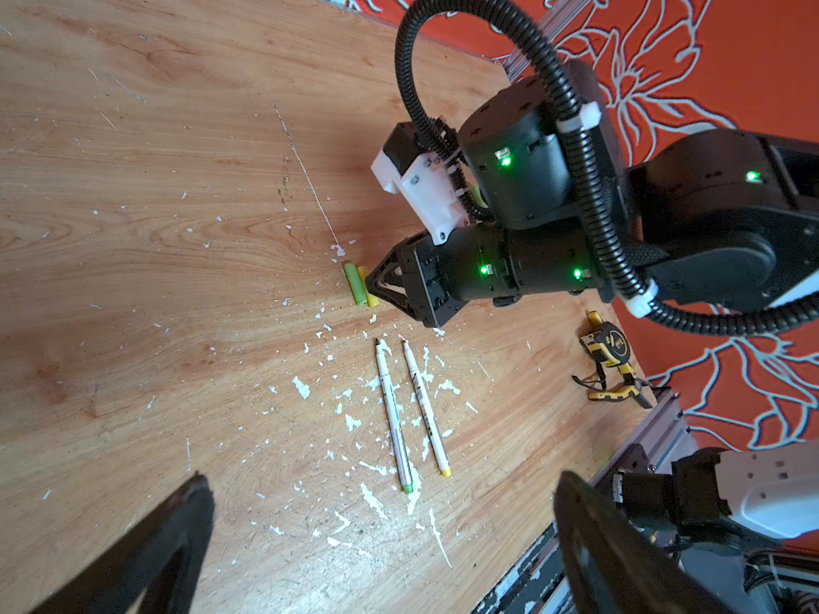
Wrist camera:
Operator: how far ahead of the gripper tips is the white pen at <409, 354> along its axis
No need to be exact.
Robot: 24 cm
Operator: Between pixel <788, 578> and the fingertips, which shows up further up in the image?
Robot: the fingertips
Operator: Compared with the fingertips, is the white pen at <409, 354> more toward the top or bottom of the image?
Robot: top
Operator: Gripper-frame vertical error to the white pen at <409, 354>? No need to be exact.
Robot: 13 cm down
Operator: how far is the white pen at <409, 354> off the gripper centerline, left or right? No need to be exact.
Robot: 4 cm right
